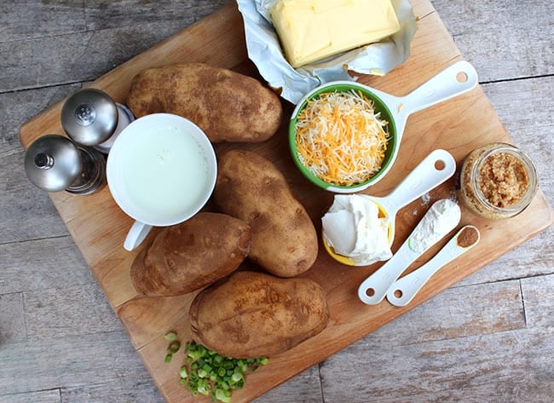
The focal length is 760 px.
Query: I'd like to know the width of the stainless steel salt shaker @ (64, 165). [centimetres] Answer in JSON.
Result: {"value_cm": 4.0}
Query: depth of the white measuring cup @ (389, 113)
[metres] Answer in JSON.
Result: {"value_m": 0.635}
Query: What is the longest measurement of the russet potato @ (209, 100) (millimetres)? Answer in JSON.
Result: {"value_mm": 126}
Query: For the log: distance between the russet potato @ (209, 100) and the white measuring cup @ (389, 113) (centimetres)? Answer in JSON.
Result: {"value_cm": 15.1}
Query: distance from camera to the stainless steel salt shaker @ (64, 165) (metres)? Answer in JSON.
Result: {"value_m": 0.583}
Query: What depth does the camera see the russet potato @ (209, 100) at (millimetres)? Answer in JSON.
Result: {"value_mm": 622}
